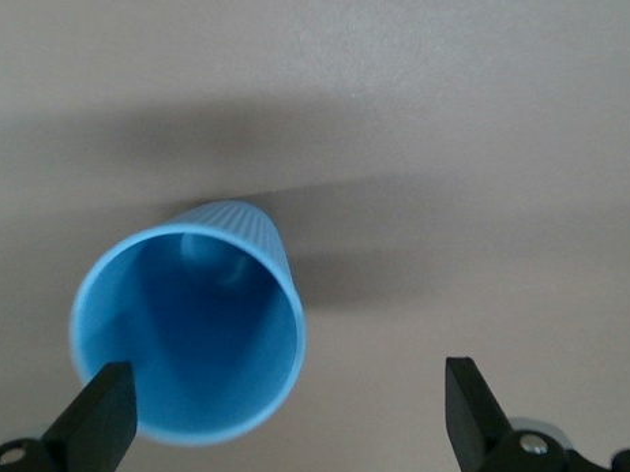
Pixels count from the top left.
How far must the arm move sideways so the gripper is aligned with the cup at 191,330?
left by 0.053 m
